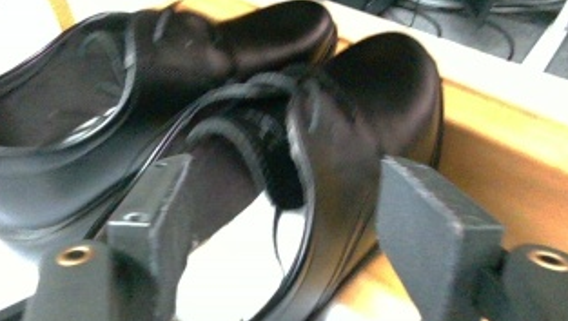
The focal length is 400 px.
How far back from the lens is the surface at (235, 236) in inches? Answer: 9.5 inches.
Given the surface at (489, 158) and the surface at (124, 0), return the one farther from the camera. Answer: The surface at (124, 0).
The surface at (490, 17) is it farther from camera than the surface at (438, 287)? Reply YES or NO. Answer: YES.
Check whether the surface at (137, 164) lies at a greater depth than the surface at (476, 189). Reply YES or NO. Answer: NO.
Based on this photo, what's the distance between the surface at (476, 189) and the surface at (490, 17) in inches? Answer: 66.7 inches.
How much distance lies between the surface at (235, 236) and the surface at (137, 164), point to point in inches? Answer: 3.3 inches.
